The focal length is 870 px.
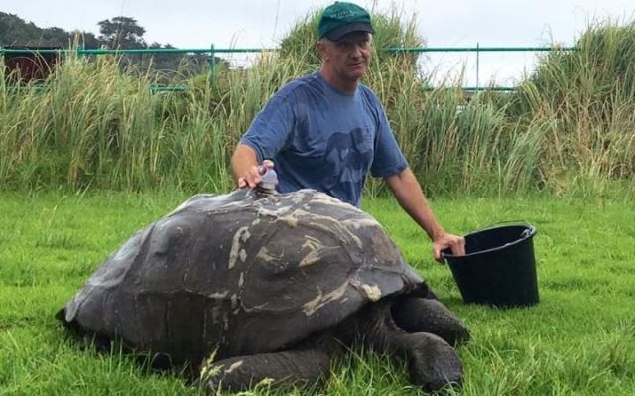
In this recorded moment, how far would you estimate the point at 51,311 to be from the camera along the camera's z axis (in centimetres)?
446

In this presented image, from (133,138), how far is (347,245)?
7.30 meters

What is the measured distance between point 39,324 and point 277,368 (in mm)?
1673

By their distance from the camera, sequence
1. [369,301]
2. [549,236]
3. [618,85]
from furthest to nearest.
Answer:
[618,85] > [549,236] > [369,301]

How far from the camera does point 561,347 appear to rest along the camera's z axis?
3.79 meters

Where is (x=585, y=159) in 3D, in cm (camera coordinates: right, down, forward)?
(349, -50, 1126)

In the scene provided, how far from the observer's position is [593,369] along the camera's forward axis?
3367 millimetres

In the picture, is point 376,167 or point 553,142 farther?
point 553,142

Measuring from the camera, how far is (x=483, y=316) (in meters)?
4.55

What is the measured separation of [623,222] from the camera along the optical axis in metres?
7.89

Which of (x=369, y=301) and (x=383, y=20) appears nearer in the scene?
(x=369, y=301)

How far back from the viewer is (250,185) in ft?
12.3

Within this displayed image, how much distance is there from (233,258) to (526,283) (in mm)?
2032

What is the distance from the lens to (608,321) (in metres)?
4.43

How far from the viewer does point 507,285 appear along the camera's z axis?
187 inches

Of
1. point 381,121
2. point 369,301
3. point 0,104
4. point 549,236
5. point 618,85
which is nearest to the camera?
point 369,301

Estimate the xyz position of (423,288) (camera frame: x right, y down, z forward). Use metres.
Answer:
(0.45, 0.39, 3.72)

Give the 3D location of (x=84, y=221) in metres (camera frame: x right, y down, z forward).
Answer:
(-2.05, 0.21, 7.62)

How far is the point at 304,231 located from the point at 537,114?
918 cm

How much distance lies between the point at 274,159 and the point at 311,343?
4.86ft

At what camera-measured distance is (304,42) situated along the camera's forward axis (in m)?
12.8

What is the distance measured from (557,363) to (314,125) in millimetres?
1856

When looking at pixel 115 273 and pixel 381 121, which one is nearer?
pixel 115 273
